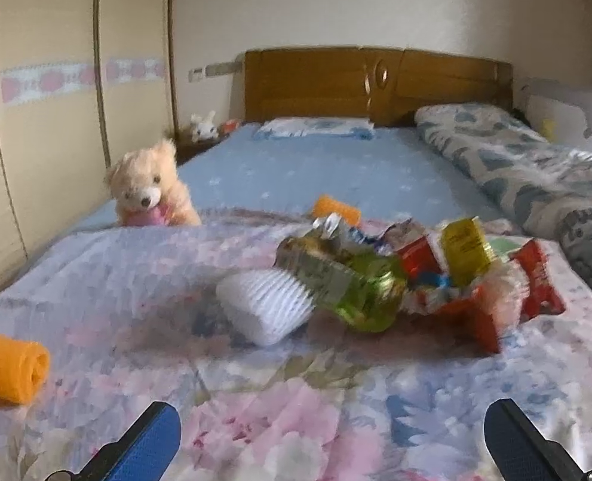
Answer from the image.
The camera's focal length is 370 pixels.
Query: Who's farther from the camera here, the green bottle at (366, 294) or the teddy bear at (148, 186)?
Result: Looks like the teddy bear.
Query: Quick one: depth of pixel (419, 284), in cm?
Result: Somewhere near 30.7 centimeters.
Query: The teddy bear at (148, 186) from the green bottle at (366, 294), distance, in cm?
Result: ~45.5 centimeters
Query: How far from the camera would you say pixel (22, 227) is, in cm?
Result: Maybe 126.3 centimeters.
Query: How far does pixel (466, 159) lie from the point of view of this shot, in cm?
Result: Roughly 122.4 centimeters.
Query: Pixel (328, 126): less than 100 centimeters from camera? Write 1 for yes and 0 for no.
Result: 0
